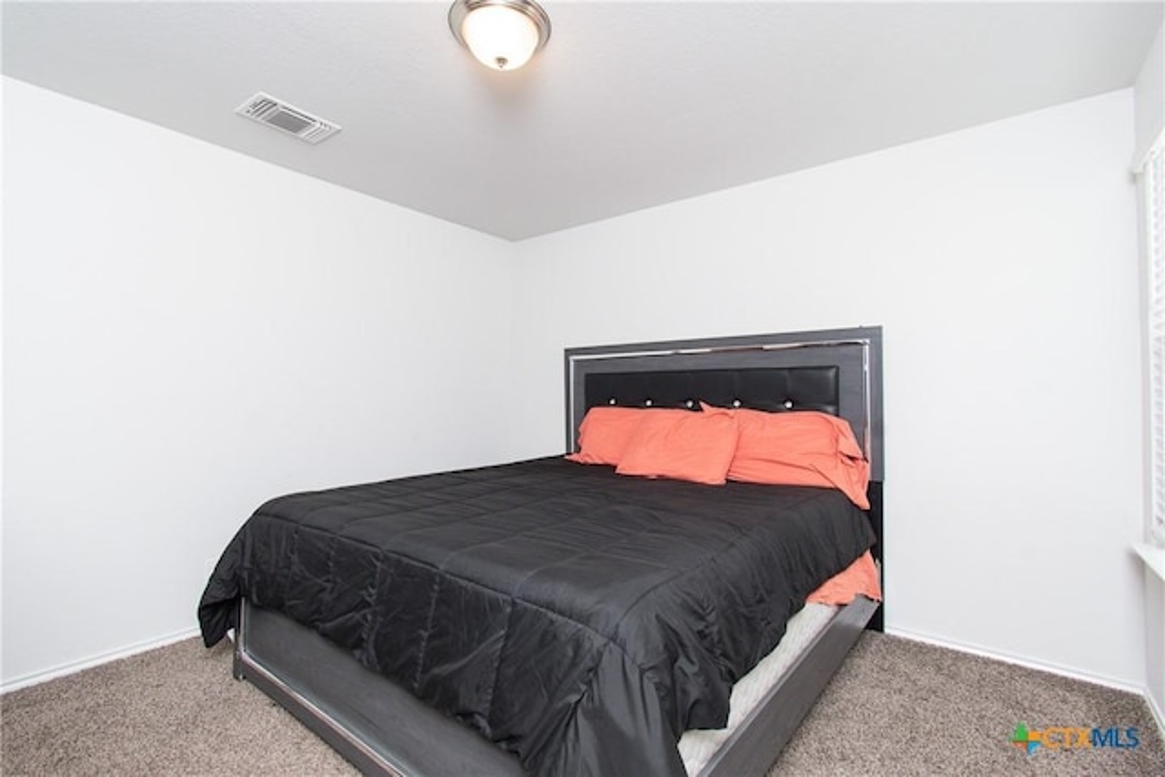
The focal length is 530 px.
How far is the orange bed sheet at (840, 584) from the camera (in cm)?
211.3
